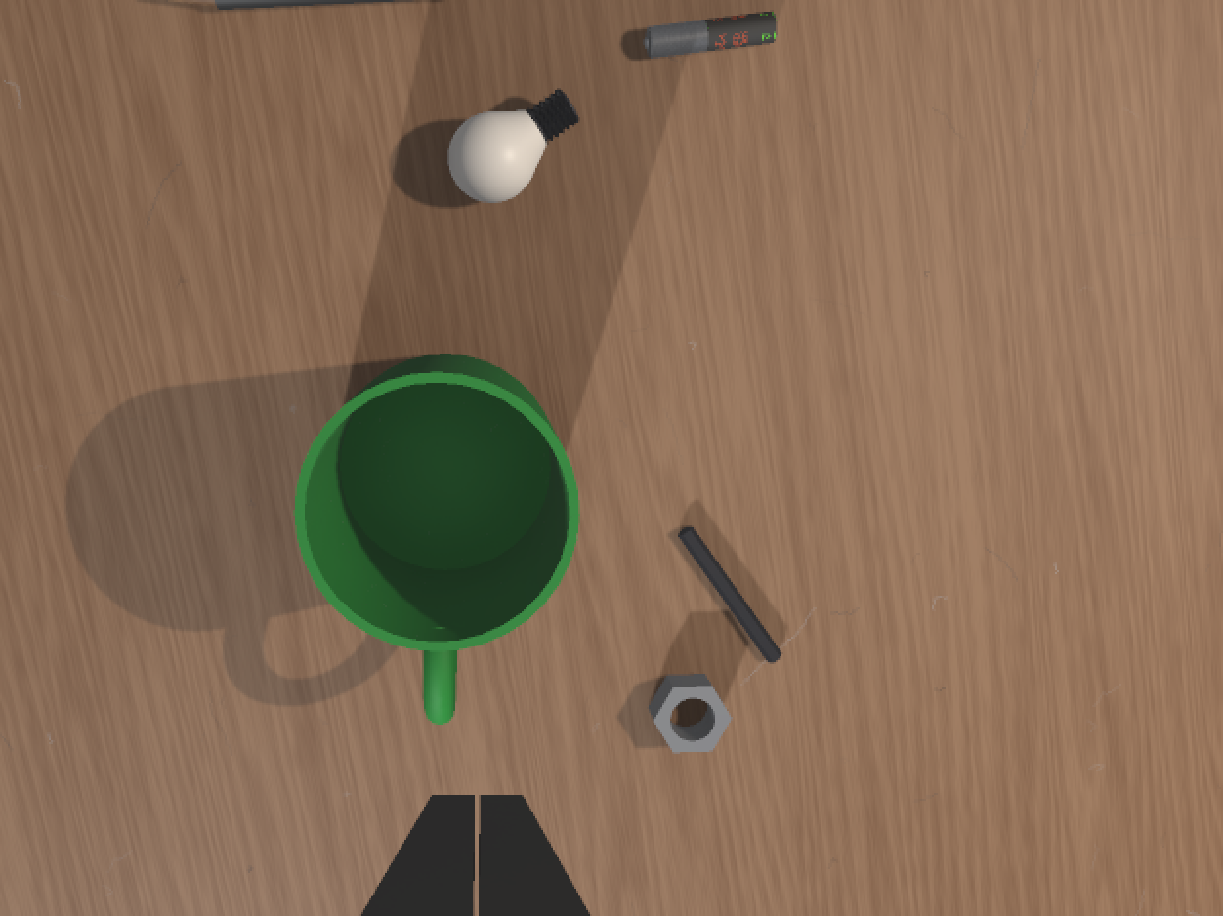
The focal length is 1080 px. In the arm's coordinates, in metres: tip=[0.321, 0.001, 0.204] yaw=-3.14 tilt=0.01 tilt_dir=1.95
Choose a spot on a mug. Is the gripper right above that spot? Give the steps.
Mug: pixel (438, 512)
Spot straight below the gripper: (476, 505)
Offset right in the image ≈ -0.014 m
Offset up in the image ≈ -0.003 m
Image right, in the arm's axes = (cos(yaw), sin(yaw)) = (cos(-3.14), sin(-3.14)) = (-1.000, -0.002)
Image up, in the arm's axes = (-sin(yaw), cos(yaw)) = (0.002, -1.000)
Move = offset right × image right + offset up × image up = -0.014 × (-1.000, -0.002) + (-0.003) × (0.002, -1.000) = (0.014, 0.003) m
Goal = tip + move = (0.321, 0.001) + (0.014, 0.003) = (0.335, 0.004) m
Distance to move = √(0.014² + 0.003²) = 0.014 m
Lined up (within 0.02 m)? 0.014 < 0.02, so yes
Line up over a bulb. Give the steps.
Bulb: pixel (506, 147)
Spot straight below the gripper: (476, 505)
Offset right in the image ≈ 0.009 m
Offset up in the image ≈ 0.126 m
Image right, in the arm's axes = (cos(yaw), sin(yaw)) = (cos(-3.14), sin(-3.14)) = (-1.000, -0.002)
Image up, in the arm's axes = (-sin(yaw), cos(yaw)) = (0.002, -1.000)
Move = offset right × image right + offset up × image up = 0.009 × (-1.000, -0.002) + 0.126 × (0.002, -1.000) = (-0.009, -0.126) m
Goal = tip + move = (0.321, 0.001) + (-0.009, -0.126) = (0.312, -0.125) m
Distance to move = √((-0.009)² + (-0.126)²) = 0.126 m
Lined up already (within 0.02 m)? 0.126 ≥ 0.02, so no
